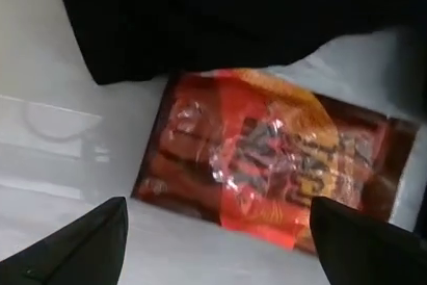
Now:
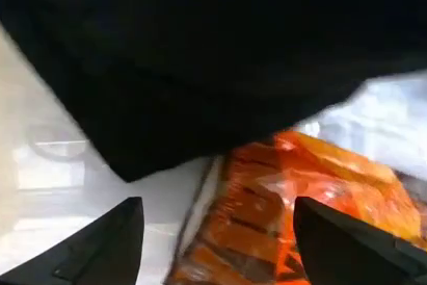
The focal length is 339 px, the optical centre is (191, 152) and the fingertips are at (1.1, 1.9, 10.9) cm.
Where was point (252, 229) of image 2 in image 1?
[199, 143]
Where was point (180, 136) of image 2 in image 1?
[158, 53]
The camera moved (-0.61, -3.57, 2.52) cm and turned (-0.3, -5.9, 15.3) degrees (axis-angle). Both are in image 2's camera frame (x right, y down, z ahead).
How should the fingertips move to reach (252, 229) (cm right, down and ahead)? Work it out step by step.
In image 1: (199, 143)
Lens distortion: small
Corrected for the turn = (199, 143) rotated by (0.3, 5.9, -15.3) degrees = (231, 135)
Shift in y = 135 - 229 = -94 px
Pixels from centre = 135 - 152 = -17 px
Depth = (focal length * move down - pixels from centre * move ahead) / shift = (339 * (-3.57) - (-17) * 2.52) / (-94) = (-1210.23 - (-42.84)) / (-94) = -1167.39 / (-94) = 12.4 cm
Right of the camera = (x - centre x) * depth / focal length = (252 - 191) * 12.4 / 339 = 2.2 cm
Down from the camera = (y - centre y) * depth / focal length = (229 - 152) * 12.4 / 339 = 2.8 cm
From the fingertips = (right, down, depth) - fingertips = (2.2, 2.8, 12.4) - (1.1, 1.9, 10.9) = (1.1, 0.9, 1.5) cm
Between the fingers? maybe
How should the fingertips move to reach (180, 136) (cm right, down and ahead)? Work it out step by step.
In image 1: (158, 53)
Lens distortion: small
Corrected for the turn = (158, 53) rotated by (0.3, 5.9, -15.3) degrees = (168, 59)
Shift in y = 59 - 136 = -77 px
Pixels from centre = 59 - 152 = -93 px
Depth = (focal length * move down - pixels from centre * move ahead) / shift = (339 * (-3.57) - (-93) * 2.52) / (-77) = (-1210.23 - (-234.36)) / (-77) = -975.87 / (-77) = 12.7 cm
Right of the camera = (x - centre x) * depth / focal length = (180 - 191) * 12.7 / 339 = -0.4 cm
Down from the camera = (y - centre y) * depth / focal length = (136 - 152) * 12.7 / 339 = -0.6 cm
From the fingertips = (right, down, depth) - fingertips = (-0.4, -0.6, 12.7) - (1.1, 1.9, 10.9) = (-1.5, -2.5, 1.8) cm
Between the fingers? no
